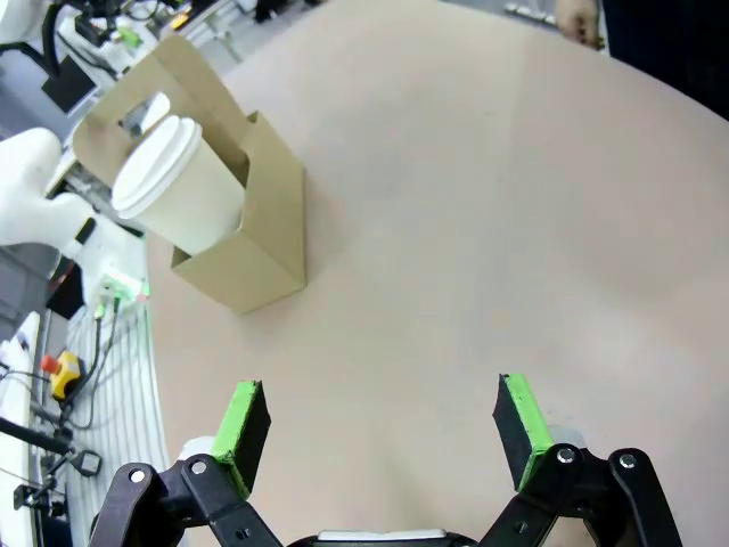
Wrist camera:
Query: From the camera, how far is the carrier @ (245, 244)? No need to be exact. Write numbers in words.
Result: twelve inches
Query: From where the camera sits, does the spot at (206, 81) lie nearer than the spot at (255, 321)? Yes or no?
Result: yes
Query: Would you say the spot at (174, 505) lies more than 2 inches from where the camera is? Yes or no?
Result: yes
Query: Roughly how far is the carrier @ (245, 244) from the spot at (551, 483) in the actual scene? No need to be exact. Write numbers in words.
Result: eleven inches
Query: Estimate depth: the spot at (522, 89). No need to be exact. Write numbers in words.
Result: fifteen inches
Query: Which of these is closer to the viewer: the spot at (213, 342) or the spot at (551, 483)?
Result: the spot at (551, 483)
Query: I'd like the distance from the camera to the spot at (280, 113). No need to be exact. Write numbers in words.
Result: twenty-three inches
